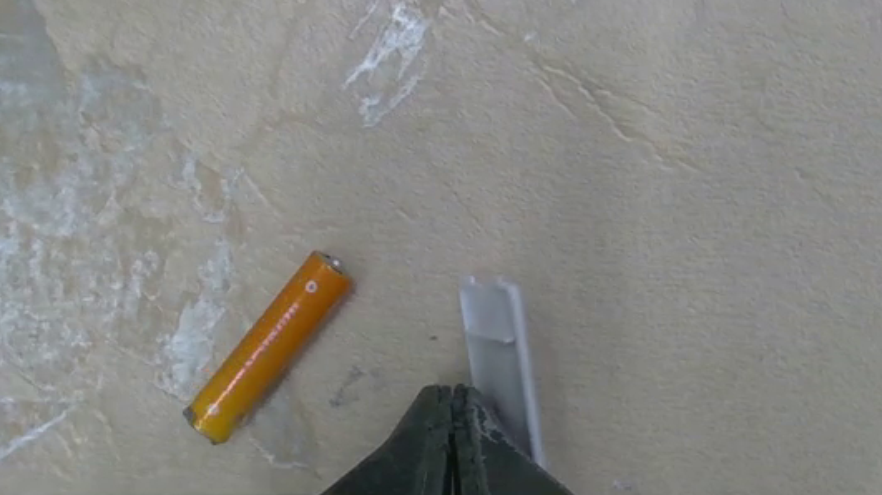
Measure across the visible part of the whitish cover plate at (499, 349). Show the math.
True size ≈ 1.3 cm
Edge pixels: (471, 377), (532, 368)
Apparent size = √((532 - 471)² + (377 - 368)²) = 62 px
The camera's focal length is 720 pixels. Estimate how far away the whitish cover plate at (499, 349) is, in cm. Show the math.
Distance from the camera = focal length × true size / apparent size = 720 × 1.3 / 62 = 15.1 cm
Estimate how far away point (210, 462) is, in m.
0.152
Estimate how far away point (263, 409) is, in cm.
15.1
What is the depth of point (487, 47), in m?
0.148
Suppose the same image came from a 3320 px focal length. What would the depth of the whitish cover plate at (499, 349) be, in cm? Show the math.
Distance from the camera = focal length × true size / apparent size = 3320 × 1.3 / 62 = 69.6 cm
